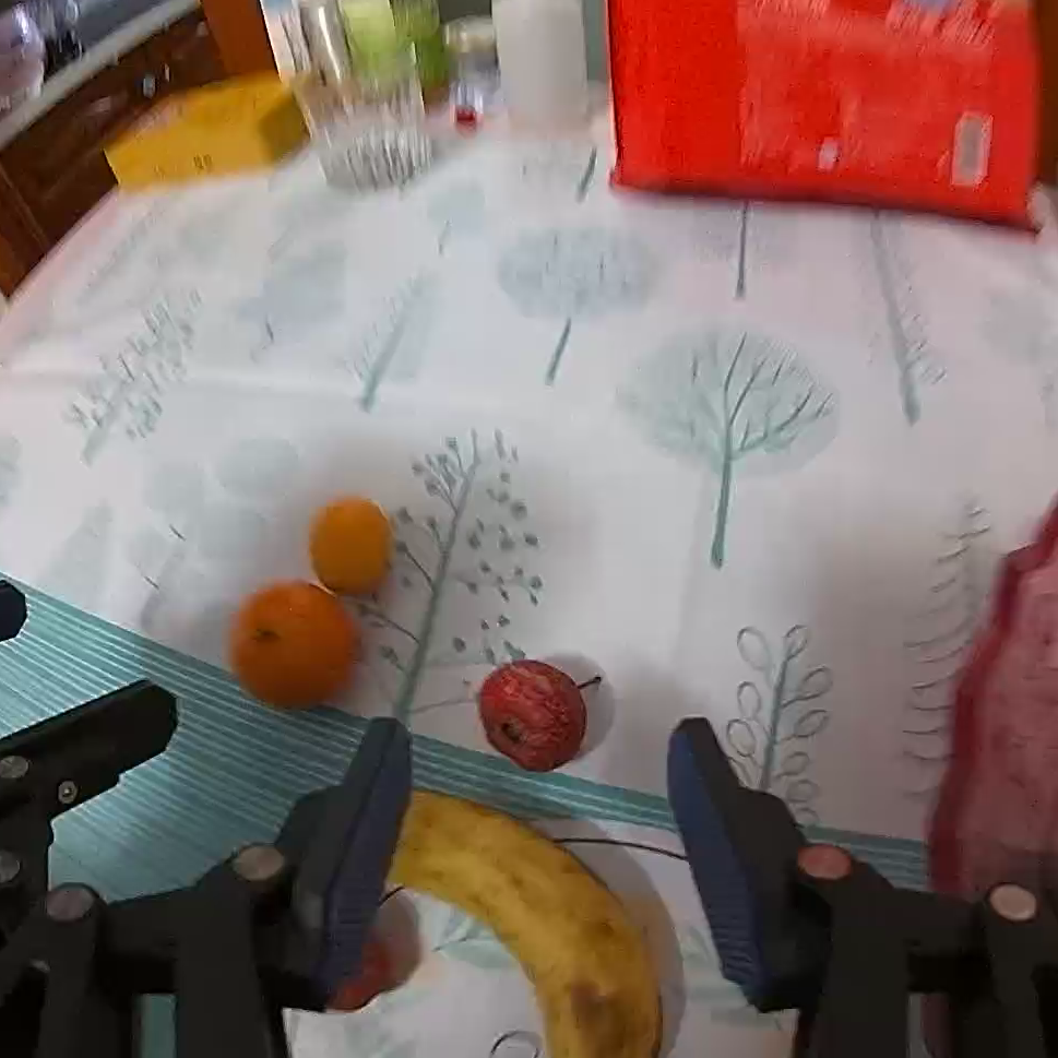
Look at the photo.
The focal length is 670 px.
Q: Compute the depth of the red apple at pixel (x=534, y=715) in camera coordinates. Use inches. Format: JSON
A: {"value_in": 8}
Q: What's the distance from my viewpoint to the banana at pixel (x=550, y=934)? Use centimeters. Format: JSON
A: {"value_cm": 16}
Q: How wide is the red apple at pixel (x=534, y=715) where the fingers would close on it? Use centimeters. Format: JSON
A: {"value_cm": 4}
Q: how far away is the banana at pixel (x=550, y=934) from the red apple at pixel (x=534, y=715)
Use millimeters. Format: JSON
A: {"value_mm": 65}
